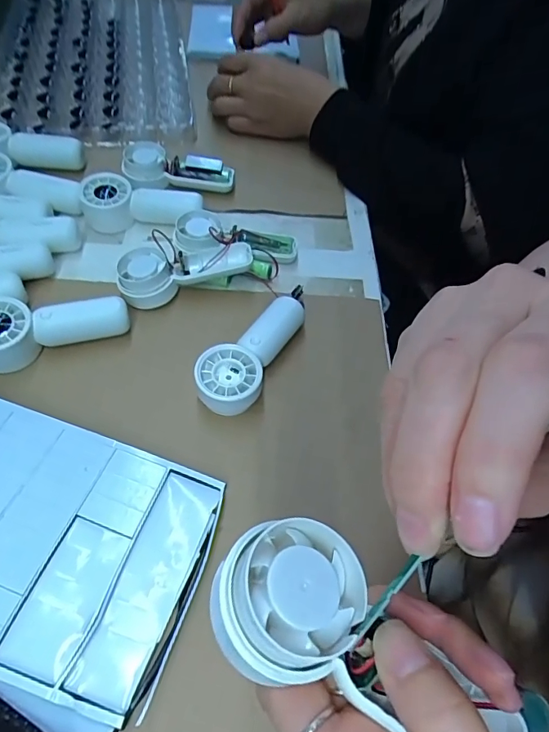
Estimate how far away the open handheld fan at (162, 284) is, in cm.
38.4
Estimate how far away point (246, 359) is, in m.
0.331
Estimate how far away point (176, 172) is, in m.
0.447
